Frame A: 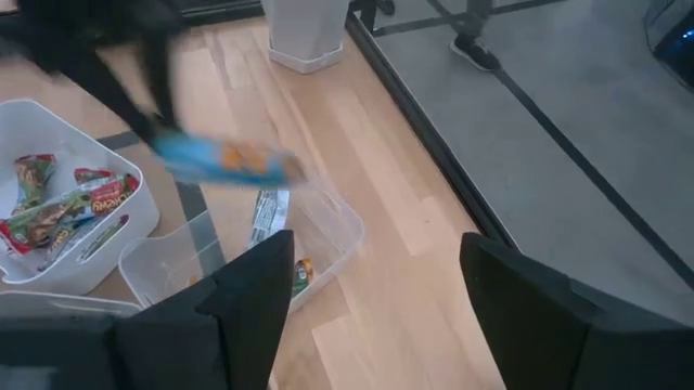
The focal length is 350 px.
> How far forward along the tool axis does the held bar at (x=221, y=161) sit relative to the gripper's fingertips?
~0.103 m.
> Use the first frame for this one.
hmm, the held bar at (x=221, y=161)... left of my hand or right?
Left.
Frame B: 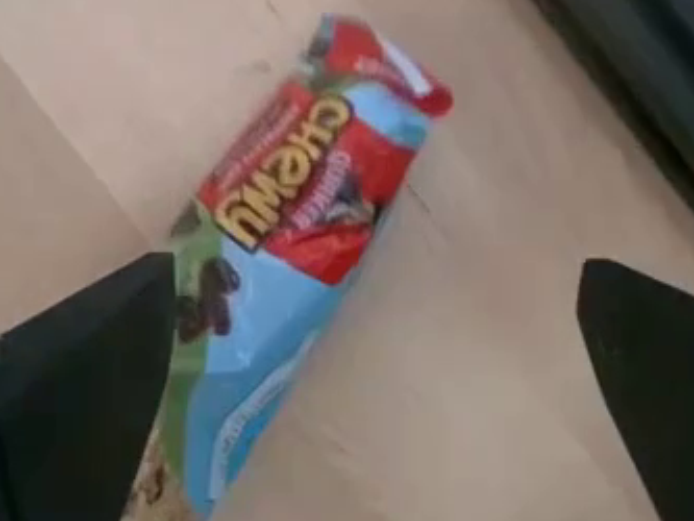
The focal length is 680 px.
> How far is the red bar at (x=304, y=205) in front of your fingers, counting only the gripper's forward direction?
~0.017 m.
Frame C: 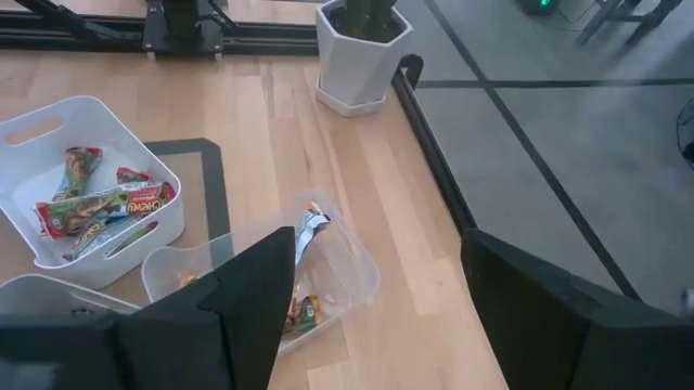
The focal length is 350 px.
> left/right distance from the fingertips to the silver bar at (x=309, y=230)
0.051 m to the left.
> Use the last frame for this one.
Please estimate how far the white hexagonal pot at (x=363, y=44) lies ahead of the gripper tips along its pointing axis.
~0.418 m.
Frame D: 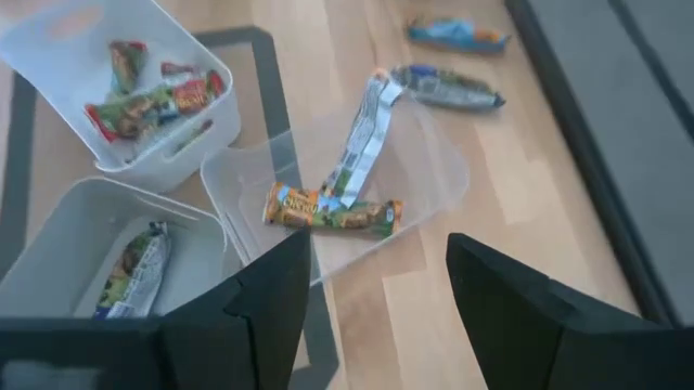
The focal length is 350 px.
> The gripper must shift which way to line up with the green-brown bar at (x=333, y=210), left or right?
Left.
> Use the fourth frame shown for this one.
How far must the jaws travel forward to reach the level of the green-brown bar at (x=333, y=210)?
~0.217 m.
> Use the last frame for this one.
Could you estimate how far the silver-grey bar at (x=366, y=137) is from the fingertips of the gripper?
~0.230 m.
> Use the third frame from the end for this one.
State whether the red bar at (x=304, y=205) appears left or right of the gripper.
Left.
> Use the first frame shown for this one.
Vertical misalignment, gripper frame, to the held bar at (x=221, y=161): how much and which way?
0.001 m up.
